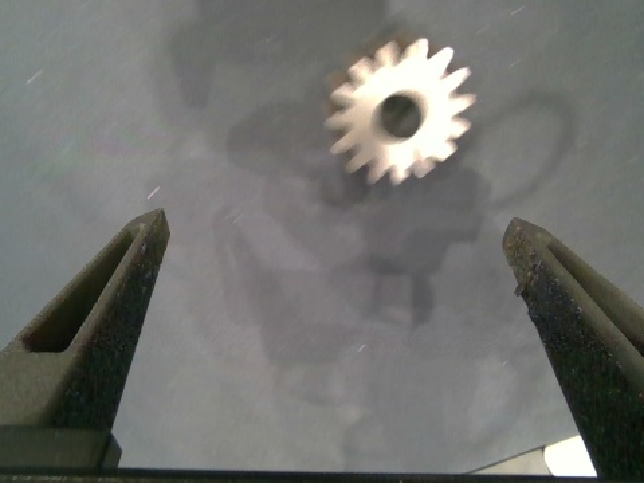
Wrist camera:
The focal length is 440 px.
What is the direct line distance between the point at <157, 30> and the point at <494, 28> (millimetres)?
109mm
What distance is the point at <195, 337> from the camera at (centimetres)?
20.2cm
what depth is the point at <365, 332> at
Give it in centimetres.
20.9cm
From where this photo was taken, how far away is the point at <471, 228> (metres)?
0.185m
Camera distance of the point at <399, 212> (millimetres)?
178mm
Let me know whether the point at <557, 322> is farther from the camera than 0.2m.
no
